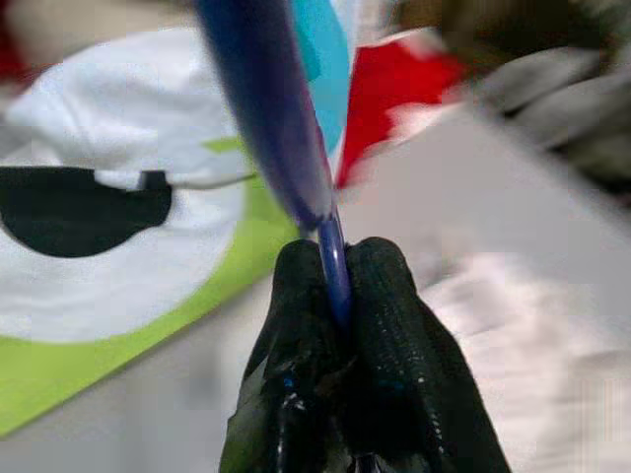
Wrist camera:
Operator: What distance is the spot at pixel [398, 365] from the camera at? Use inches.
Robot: About 2.3 inches.
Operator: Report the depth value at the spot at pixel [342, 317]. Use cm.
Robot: About 7.1 centimeters.
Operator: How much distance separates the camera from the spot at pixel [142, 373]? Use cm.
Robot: About 22.3 centimeters.
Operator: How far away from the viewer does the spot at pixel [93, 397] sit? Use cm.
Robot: About 20.7 centimeters.
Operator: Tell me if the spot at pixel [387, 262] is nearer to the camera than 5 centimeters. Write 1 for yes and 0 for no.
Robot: 0
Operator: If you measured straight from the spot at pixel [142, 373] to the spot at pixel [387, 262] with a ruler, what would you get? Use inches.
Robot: About 7.8 inches.
